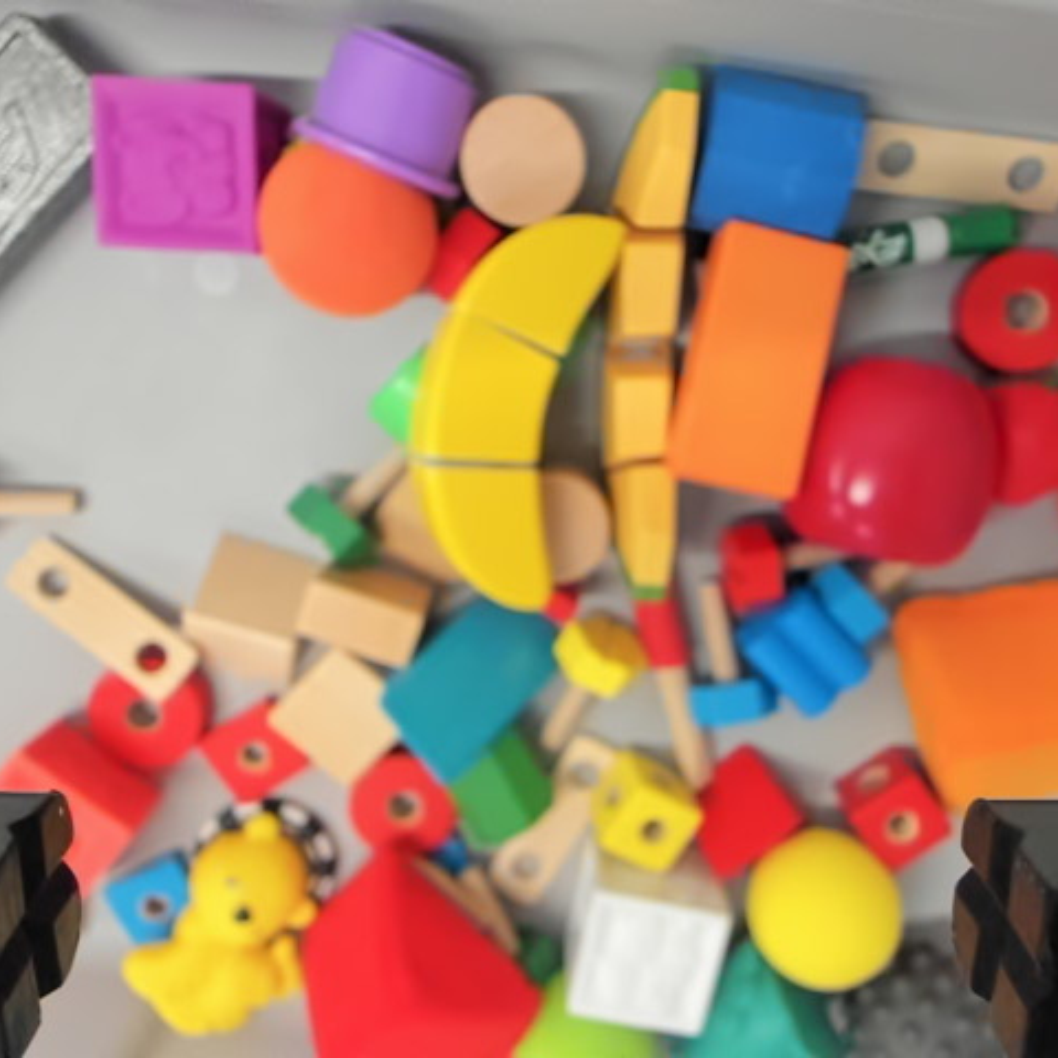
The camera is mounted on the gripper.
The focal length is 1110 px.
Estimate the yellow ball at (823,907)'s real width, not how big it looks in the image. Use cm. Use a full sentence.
A grasp on the yellow ball at (823,907) requires a jaw opening of about 6.6 centimeters.
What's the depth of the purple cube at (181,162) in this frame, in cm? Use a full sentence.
From the lens, the purple cube at (181,162) is about 38.5 centimeters away.
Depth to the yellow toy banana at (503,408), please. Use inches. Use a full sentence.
The distance from the camera to the yellow toy banana at (503,408) is 15.2 inches.
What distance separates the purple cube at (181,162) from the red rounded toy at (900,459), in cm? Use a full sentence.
Between the purple cube at (181,162) and the red rounded toy at (900,459), the distance is 26.8 centimeters.
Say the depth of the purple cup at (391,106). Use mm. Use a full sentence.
The purple cup at (391,106) appears at a camera distance of 365 millimeters.
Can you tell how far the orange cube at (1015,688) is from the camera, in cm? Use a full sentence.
Measured from the camera, the orange cube at (1015,688) is 44.5 centimeters away.
